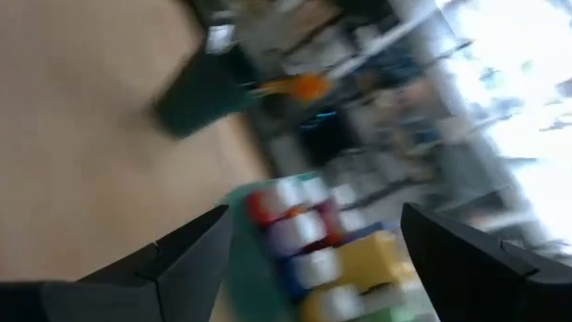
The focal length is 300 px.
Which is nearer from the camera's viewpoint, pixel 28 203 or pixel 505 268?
pixel 505 268

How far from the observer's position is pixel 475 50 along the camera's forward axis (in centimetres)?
229.6

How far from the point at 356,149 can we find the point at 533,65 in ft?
4.891

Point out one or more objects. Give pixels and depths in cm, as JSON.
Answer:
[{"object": "bottles", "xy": [309, 258], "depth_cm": 25.0}]

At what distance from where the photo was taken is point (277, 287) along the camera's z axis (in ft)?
0.807

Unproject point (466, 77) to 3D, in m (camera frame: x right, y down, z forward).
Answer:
(1.454, -0.675, 2.357)

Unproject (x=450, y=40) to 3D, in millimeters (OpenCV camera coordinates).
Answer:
(1311, -962, 2333)

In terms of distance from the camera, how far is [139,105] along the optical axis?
0.324m

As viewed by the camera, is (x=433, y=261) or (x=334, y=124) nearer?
(x=433, y=261)

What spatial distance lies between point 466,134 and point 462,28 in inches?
33.29

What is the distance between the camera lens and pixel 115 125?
11.19 inches

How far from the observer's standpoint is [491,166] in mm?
2452

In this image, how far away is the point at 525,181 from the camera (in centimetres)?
240.0

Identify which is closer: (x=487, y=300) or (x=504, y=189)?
(x=487, y=300)

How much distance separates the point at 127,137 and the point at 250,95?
0.409 feet

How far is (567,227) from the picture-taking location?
236.9cm

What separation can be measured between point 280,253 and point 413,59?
2.615 m

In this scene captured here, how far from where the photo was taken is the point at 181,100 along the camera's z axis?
28.1cm
